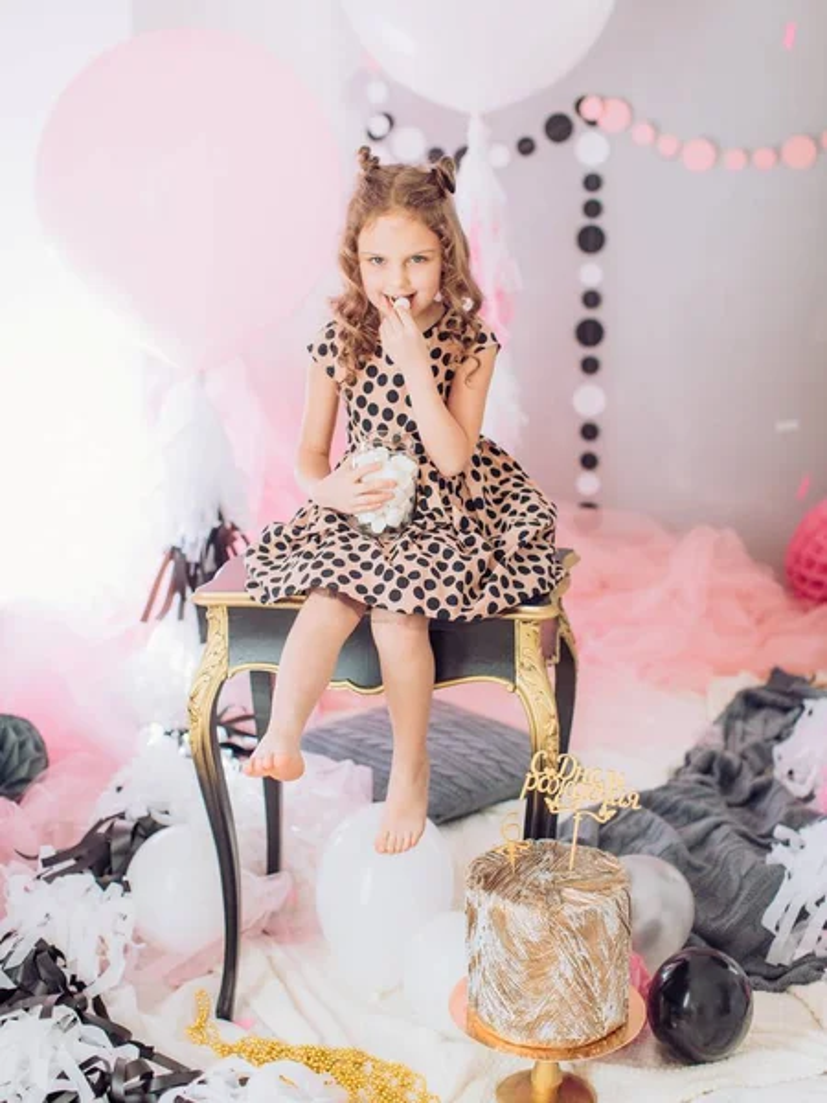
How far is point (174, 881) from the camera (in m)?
1.997
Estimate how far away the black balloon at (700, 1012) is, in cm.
174.1
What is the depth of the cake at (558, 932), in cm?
150.8
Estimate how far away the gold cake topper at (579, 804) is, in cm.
165.7
